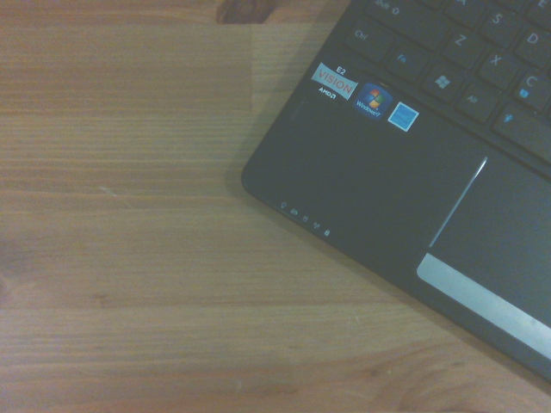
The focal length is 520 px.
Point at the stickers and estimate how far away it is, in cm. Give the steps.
Location: (362, 94)
Opposite edges: (360, 92), (386, 109)
Apparent size = sqrt((386 - 360)^2 + (109 - 92)^2) = 31 px
Physical size ≈ 1.4 cm
Depth = focal length * physical size / apparent size = 520 * 1.4 / 31 = 23.5 cm
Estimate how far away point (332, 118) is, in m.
0.237
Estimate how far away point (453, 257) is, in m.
0.228
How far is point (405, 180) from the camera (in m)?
0.232
